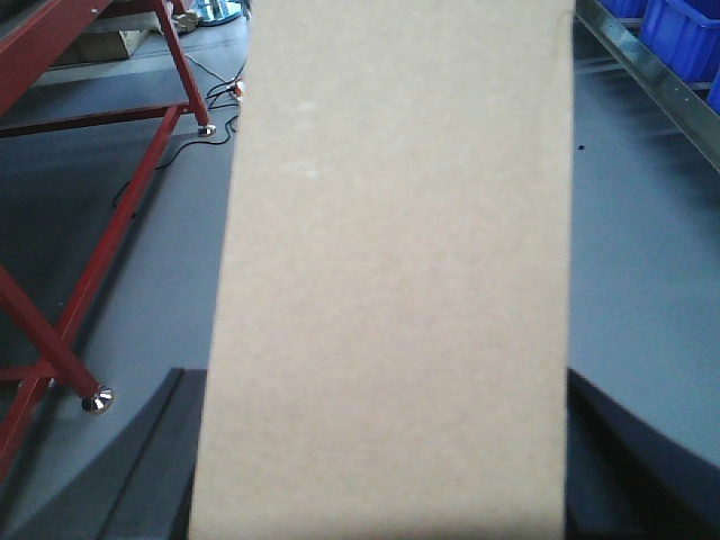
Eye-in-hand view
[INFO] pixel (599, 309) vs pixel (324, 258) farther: pixel (599, 309)
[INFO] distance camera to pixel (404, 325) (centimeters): 7.6
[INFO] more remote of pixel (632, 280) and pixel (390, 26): pixel (632, 280)
